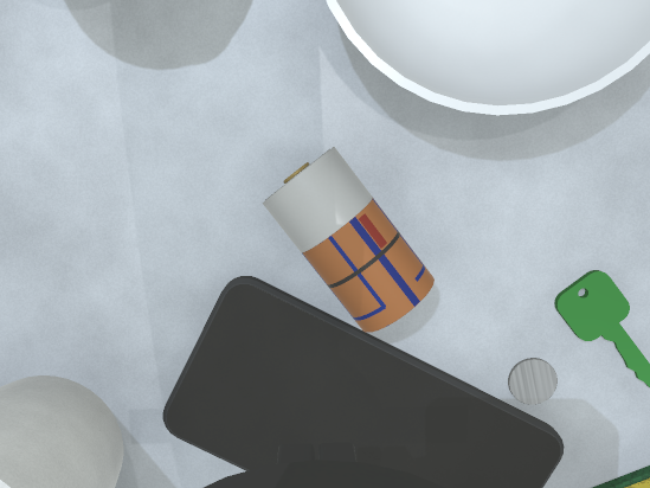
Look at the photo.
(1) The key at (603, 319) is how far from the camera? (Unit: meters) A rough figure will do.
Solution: 0.23 meters
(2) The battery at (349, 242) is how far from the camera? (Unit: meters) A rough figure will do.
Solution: 0.19 meters
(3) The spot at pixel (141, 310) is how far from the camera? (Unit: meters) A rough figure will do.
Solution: 0.23 meters
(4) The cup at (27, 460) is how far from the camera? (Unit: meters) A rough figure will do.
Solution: 0.17 meters
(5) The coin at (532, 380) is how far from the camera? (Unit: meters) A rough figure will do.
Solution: 0.23 meters
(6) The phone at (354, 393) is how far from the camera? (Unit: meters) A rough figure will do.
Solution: 0.23 meters
